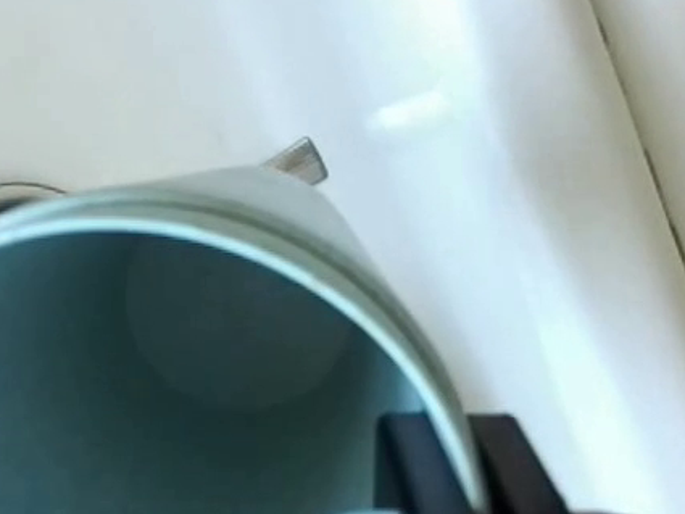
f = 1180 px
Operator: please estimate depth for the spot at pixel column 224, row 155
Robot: 53.6 centimetres
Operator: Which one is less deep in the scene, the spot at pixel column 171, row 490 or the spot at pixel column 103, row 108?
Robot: the spot at pixel column 171, row 490
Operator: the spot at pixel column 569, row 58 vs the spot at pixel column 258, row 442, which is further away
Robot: the spot at pixel column 569, row 58
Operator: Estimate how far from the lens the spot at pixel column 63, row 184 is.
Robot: 54.2 centimetres
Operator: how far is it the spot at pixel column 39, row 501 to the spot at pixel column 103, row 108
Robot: 35.2 centimetres
